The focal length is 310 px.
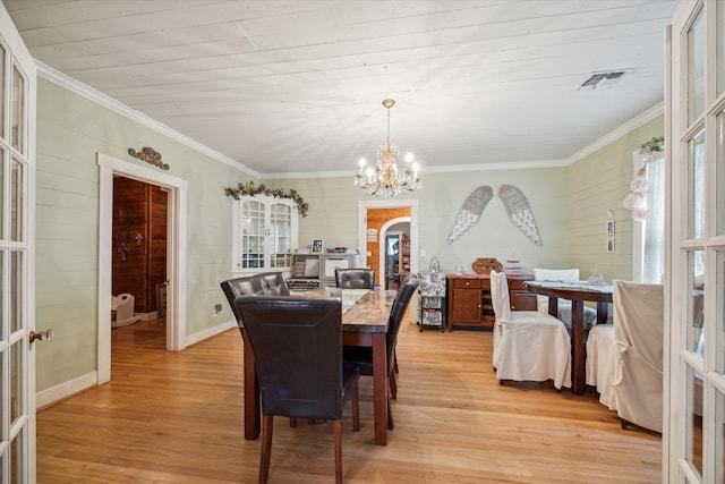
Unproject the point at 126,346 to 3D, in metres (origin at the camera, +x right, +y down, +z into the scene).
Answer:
(-2.97, 1.31, 3.85)

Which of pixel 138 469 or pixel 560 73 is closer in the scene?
pixel 138 469

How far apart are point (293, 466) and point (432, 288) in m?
3.24

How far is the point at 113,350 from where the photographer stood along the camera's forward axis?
12.0ft

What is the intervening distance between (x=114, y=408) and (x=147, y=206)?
3.81 meters

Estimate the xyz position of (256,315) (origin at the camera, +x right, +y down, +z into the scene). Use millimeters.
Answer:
(-498, 346, 1439)

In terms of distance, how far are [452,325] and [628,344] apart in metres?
2.65

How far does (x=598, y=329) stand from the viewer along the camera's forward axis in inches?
99.5

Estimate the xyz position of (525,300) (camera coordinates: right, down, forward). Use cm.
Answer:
(233, 84, 438)

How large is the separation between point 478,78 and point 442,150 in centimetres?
179

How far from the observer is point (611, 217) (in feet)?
12.0

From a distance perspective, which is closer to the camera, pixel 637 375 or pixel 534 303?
pixel 637 375

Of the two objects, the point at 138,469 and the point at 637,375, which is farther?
the point at 637,375

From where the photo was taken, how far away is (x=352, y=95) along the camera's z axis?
2.76 m

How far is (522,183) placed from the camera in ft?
16.0

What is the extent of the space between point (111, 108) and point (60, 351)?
2.21 m

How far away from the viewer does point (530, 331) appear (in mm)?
2758

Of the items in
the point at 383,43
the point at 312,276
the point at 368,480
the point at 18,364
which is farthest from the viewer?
the point at 312,276

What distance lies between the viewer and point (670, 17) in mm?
1832

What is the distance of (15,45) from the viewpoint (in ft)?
3.63

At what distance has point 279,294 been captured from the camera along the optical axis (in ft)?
9.52

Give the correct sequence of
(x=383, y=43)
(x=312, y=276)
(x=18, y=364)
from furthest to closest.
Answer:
1. (x=312, y=276)
2. (x=383, y=43)
3. (x=18, y=364)

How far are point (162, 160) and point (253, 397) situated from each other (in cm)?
294
